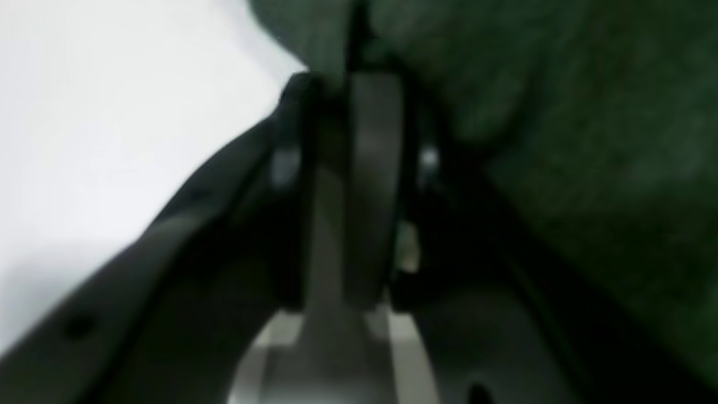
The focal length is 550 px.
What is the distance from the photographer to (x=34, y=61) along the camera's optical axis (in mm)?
99

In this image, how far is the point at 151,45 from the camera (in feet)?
0.329

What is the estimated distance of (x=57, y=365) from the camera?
0.056m

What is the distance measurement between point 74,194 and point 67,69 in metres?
0.024

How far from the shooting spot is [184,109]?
0.337 ft

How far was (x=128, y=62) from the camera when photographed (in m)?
0.101

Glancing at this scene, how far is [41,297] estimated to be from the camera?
0.108 meters

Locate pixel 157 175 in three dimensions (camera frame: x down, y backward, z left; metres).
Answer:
(-0.005, -0.105, 0.038)

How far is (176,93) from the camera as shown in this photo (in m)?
0.102

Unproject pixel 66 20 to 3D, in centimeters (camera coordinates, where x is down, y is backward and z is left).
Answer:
(-3.3, -9.8, 5.4)

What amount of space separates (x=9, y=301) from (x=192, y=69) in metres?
0.057

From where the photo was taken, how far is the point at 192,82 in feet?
0.335

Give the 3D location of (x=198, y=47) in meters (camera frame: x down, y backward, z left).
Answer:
(-0.029, -0.101, 0.030)

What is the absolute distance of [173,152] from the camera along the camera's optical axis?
10.4 centimetres

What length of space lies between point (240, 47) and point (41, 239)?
0.053 meters
